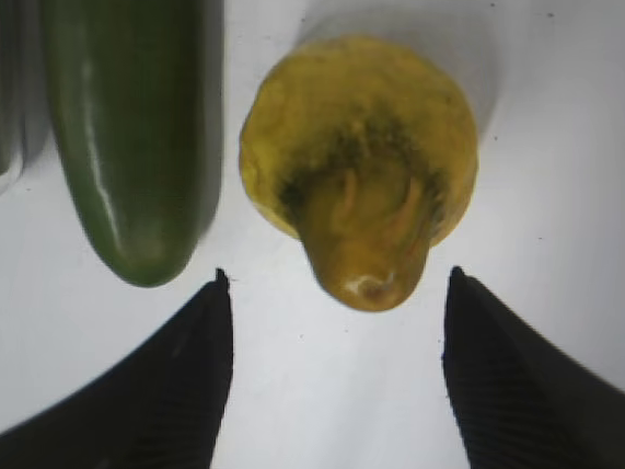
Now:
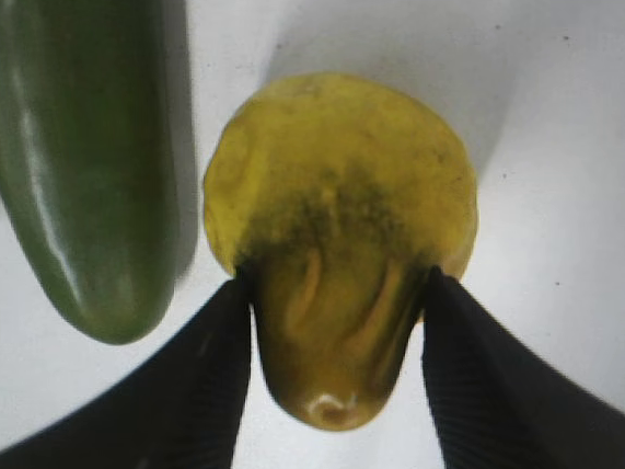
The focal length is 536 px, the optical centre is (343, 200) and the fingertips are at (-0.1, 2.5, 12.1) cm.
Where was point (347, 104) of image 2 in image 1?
[369, 54]
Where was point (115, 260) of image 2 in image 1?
[152, 202]
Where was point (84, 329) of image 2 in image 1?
[118, 269]
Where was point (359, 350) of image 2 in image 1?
[394, 239]
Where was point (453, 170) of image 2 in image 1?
[458, 110]
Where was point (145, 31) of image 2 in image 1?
out of view
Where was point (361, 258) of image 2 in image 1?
[389, 173]
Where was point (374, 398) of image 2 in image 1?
[407, 280]
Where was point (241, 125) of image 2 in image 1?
[278, 77]
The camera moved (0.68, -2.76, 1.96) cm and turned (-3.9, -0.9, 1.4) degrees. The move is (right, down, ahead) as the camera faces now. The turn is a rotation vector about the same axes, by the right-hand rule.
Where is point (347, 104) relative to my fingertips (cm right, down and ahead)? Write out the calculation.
Match in image 1: (369, 54)
Lens distortion: small
Without the rotation = (369, 54) rotated by (3.9, 0.9, -1.4) degrees = (374, 13)
Disparity in y = 13 - 104 = -91 px
Pixels from centre = 13 - 200 = -187 px
Depth = (focal length × move down - pixels from centre × move ahead) / disparity = (536 × (-2.76) - (-187) × 1.96) / (-91) = (-1479.36 - (-366.52)) / (-91) = -1112.84 / (-91) = 12.2 cm
Right of the camera = (x - centre x) × depth / focal length = (347 - 343) × 12.2 / 536 = 0.1 cm
Down from the camera = (y - centre y) × depth / focal length = (104 - 200) × 12.2 / 536 = -2.2 cm
Offset = (right, down, depth) - fingertips = (0.1, -2.2, 12.2) - (-0.1, 2.5, 12.1) = (0.2, -4.7, 0.1) cm
Between the fingers? no
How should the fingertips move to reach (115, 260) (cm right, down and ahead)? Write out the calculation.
Match in image 1: (152, 202)
Lens distortion: small
Without the rotation = (152, 202) rotated by (3.9, 0.9, -1.4) degrees = (161, 170)
Disparity in y = 170 - 260 = -90 px
Pixels from centre = 170 - 200 = -30 px
Depth = (focal length × move down - pixels from centre × move ahead) / disparity = (536 × (-2.76) - (-30) × 1.96) / (-90) = (-1479.36 - (-58.8)) / (-90) = -1420.56 / (-90) = 15.8 cm
Right of the camera = (x - centre x) × depth / focal length = (115 - 343) × 15.8 / 536 = -6.7 cm
Down from the camera = (y - centre y) × depth / focal length = (260 - 200) × 15.8 / 536 = 1.8 cm
Offset = (right, down, depth) - fingertips = (-6.7, 1.8, 15.8) - (-0.1, 2.5, 12.1) = (-6.6, -0.7, 3.7) cm
Between the fingers? no
